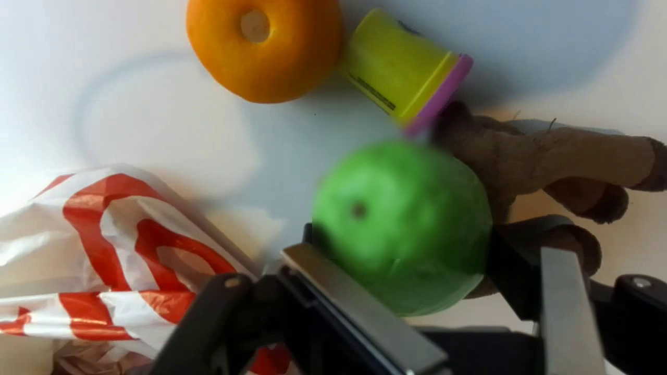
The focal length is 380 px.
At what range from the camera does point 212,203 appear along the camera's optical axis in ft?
0.836

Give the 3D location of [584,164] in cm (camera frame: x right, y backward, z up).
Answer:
(11.3, -17.5, 1.2)

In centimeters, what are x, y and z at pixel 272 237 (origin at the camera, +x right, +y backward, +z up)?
(-4.3, -26.0, -3.3)

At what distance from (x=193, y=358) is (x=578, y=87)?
0.234m

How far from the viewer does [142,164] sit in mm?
249

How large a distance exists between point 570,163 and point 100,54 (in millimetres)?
262

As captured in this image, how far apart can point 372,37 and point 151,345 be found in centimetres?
21.4

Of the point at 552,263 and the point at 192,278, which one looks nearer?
the point at 552,263

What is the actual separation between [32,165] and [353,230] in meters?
0.243

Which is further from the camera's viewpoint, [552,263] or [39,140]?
[39,140]

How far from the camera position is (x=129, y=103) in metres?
0.237

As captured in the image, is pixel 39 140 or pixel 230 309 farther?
pixel 39 140

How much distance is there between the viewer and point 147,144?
24.4 centimetres

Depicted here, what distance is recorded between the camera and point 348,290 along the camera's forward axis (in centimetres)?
9.9

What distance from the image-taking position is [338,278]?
10.6cm

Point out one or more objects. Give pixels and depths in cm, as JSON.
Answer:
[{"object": "brown plush toy", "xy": [547, 155], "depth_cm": 17.2}, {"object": "yellow tub", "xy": [390, 67], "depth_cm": 18.4}, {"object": "green apple", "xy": [401, 218], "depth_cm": 12.6}]

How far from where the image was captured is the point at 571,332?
8.6cm

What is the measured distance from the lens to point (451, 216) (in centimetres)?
13.0
